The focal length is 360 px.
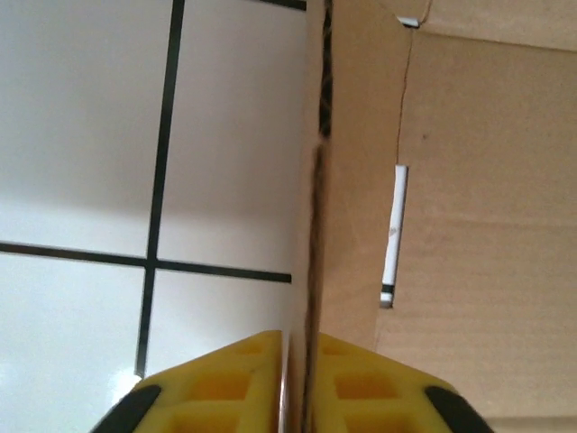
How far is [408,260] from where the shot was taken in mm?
145

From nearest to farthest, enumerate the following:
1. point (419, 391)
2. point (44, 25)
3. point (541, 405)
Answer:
point (419, 391) < point (44, 25) < point (541, 405)

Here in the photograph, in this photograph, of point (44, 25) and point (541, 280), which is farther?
point (541, 280)

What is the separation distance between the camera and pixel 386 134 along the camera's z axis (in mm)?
134

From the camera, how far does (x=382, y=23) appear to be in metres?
0.13

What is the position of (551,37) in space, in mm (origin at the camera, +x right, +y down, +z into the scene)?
(103, -71, 138)

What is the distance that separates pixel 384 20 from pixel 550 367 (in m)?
0.17

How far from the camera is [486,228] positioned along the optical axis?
0.15m

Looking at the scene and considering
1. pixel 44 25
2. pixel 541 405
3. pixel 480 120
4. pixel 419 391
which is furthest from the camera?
pixel 541 405

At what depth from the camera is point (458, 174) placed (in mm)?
142

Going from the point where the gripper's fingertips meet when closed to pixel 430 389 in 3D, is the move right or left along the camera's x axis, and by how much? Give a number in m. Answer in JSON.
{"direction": "right", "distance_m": 0.024}

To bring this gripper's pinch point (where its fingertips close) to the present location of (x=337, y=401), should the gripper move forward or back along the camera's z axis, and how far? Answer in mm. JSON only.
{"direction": "back", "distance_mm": 35}

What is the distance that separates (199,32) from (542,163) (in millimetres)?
145

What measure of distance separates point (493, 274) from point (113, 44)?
17.3 centimetres

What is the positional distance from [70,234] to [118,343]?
0.149 ft

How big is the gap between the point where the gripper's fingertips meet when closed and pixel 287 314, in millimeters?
51

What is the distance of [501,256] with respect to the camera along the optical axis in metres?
0.15

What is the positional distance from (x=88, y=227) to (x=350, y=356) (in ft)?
0.34

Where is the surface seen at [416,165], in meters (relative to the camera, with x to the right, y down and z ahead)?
(0.051, -0.021, 0.139)

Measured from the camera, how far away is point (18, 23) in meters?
0.12

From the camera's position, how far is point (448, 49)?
0.13 m

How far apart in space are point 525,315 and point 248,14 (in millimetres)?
168

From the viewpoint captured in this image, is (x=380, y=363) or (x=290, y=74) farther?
(x=290, y=74)

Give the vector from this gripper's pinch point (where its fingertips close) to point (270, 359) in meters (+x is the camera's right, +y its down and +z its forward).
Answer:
(-0.005, -0.005, -0.019)

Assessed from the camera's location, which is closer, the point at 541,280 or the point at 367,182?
the point at 367,182

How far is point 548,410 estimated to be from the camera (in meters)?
0.16

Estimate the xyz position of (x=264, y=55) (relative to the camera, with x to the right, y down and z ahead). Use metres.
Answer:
(-0.008, -0.059, 0.129)
